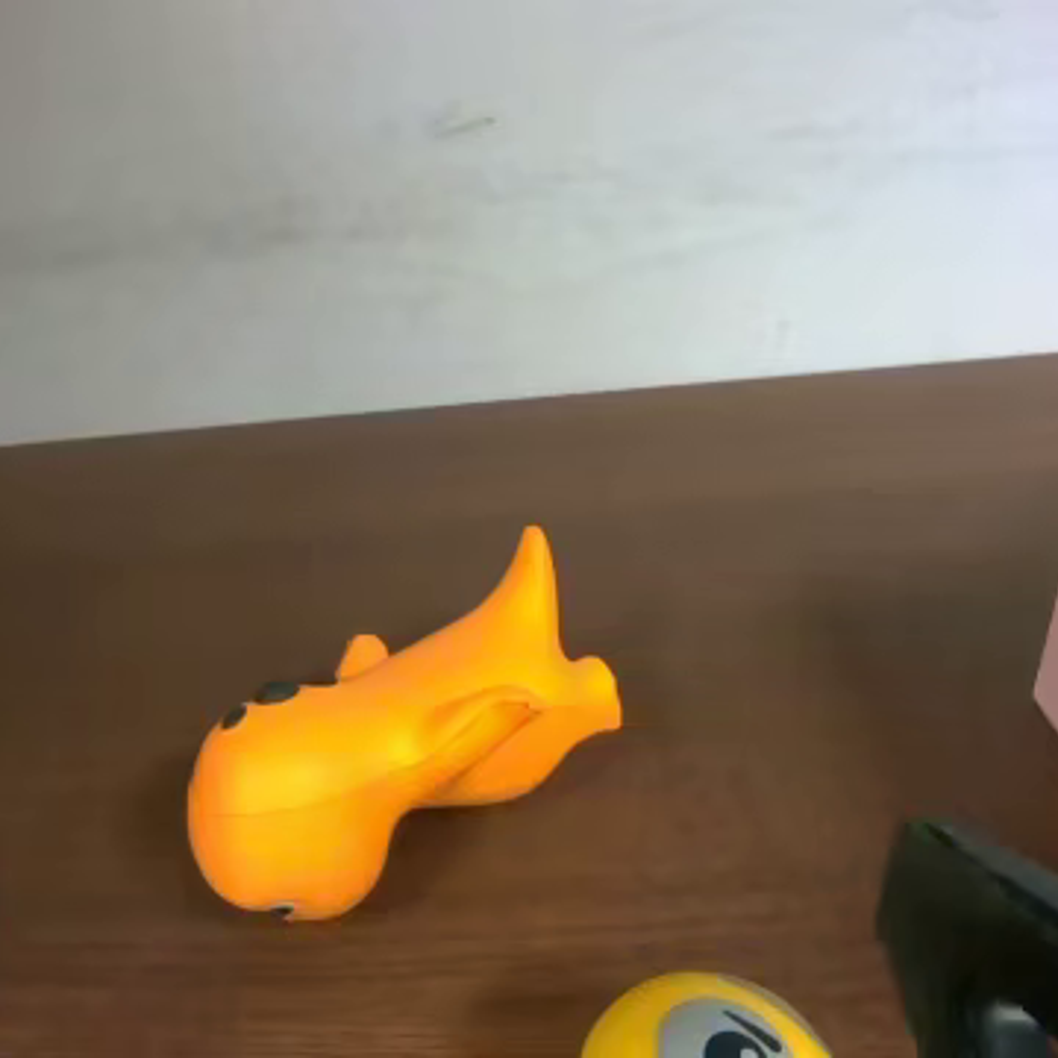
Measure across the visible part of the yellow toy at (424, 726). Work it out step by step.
Physical size ~ 12.8 cm
Edge pixels: (200, 862), (560, 645)
Apparent size = sqrt((560 - 200)**2 + (862 - 645)**2) = 420 px
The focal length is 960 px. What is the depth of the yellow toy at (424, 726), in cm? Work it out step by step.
Distance = focal length * physical size / apparent size = 960 * 12.8 / 420 = 29.3 cm
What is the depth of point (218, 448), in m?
0.61
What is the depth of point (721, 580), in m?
0.42
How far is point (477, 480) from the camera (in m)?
0.53
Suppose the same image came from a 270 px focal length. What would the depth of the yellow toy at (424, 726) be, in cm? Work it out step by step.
Distance = focal length * physical size / apparent size = 270 * 12.8 / 420 = 8.2 cm
